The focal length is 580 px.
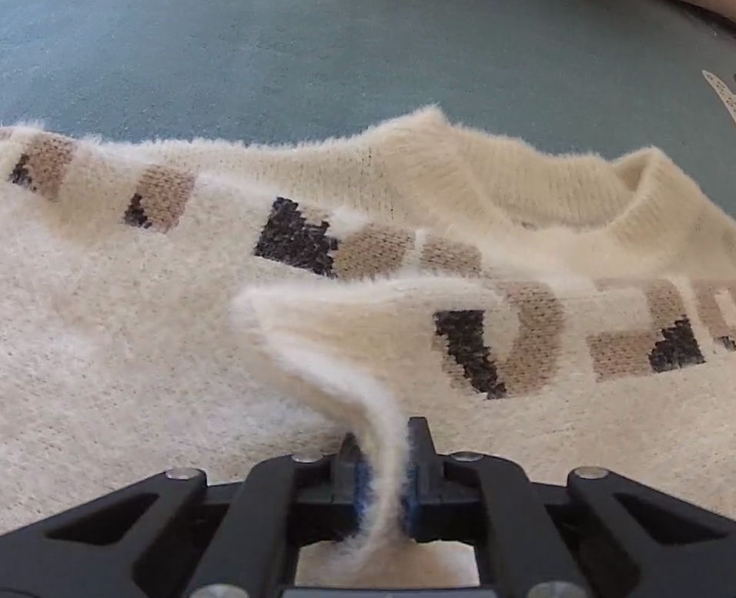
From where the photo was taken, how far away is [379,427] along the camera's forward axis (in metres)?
0.133

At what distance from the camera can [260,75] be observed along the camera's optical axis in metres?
0.284

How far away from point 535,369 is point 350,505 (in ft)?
0.361

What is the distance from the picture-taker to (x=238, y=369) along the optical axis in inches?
6.72

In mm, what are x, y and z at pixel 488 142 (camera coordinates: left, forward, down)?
(-56, 259, -73)

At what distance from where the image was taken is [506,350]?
0.613ft

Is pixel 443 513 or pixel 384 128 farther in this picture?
pixel 384 128

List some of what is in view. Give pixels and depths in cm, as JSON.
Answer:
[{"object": "blue-grey sheet", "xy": [86, 30], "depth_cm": 28.0}, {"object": "fluffy white sweater", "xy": [317, 361], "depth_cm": 15.4}]

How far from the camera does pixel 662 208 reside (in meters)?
0.258

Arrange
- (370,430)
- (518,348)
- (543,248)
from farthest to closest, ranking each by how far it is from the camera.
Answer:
(543,248)
(518,348)
(370,430)

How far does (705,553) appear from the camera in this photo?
0.062m

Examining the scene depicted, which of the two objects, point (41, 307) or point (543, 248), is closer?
point (41, 307)

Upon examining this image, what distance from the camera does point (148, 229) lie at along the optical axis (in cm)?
18.5

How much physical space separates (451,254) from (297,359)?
0.080m

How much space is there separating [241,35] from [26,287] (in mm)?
211

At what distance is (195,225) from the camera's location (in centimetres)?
19.0

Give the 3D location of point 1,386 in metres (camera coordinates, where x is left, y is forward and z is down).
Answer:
(0.103, 0.137, 0.025)

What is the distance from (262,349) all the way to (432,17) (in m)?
0.313
